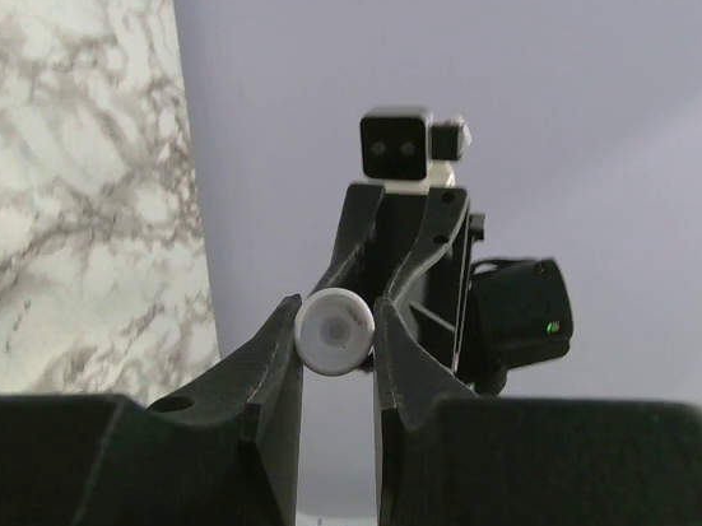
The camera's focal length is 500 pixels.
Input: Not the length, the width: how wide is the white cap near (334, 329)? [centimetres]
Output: Looks like 1.8 cm.
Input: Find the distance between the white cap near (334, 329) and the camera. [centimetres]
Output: Somewhere near 11.4 cm.
